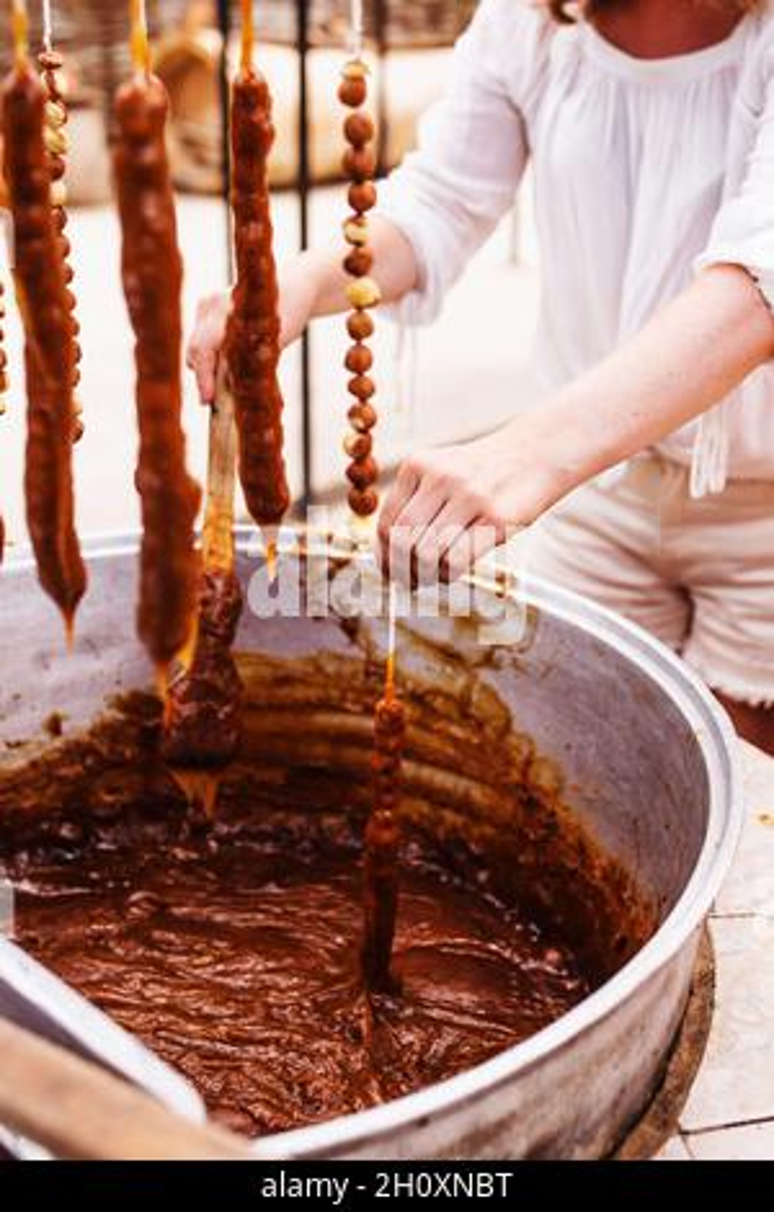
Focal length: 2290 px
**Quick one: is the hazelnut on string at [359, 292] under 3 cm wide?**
Yes.

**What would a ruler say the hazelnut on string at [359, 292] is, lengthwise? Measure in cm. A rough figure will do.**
28 cm.

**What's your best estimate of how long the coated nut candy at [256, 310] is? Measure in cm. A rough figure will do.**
23 cm.

